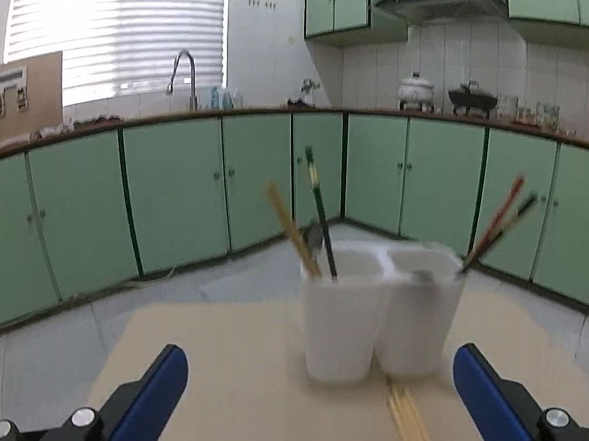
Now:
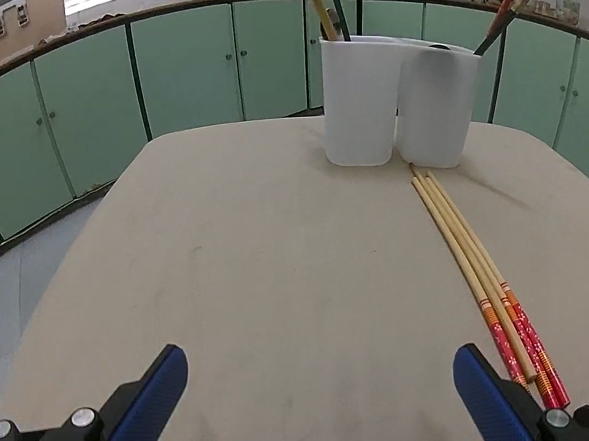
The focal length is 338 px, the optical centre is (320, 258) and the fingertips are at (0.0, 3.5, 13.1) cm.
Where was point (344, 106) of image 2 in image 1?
[326, 338]
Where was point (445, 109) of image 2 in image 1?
[425, 327]
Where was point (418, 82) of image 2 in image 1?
[400, 307]
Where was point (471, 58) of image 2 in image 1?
[453, 286]
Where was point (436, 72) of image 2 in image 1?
[418, 299]
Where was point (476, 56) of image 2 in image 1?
[458, 282]
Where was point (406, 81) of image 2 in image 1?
[387, 308]
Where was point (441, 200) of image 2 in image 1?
[414, 428]
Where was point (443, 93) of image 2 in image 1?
[424, 314]
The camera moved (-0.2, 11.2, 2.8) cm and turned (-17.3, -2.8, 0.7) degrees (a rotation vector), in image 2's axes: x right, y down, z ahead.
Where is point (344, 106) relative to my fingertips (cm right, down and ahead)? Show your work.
Same point in image 1: (326, 338)
Lens distortion: too large to triangulate
Depth by eye ≈ 27.3 cm
Right of the camera ≈ 2.0 cm
Down from the camera ≈ -13.3 cm
Offset = (right, down, depth) - fingertips = (2.0, -13.3, 27.3) - (0.0, 3.5, 13.1) = (2.0, -16.8, 14.2) cm
Between the fingers? no
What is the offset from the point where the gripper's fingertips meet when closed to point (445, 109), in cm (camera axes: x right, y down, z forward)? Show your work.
Same point in image 1: (425, 327)
Lens distortion: too large to triangulate
Depth by eye ≈ 26.9 cm
Right of the camera ≈ 11.3 cm
Down from the camera ≈ -13.5 cm
Offset = (right, down, depth) - fingertips = (11.3, -13.5, 26.9) - (0.0, 3.5, 13.1) = (11.3, -17.0, 13.8) cm
Between the fingers? no
